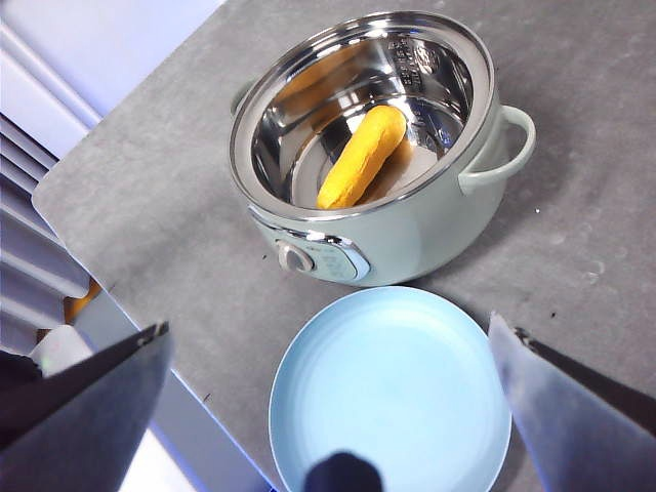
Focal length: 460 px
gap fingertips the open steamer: 25.0 cm
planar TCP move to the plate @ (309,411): left: 2.4 cm, down: 21.5 cm
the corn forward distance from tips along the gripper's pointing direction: 32.0 cm
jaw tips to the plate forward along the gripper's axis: 21.4 cm
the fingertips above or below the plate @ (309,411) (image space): above
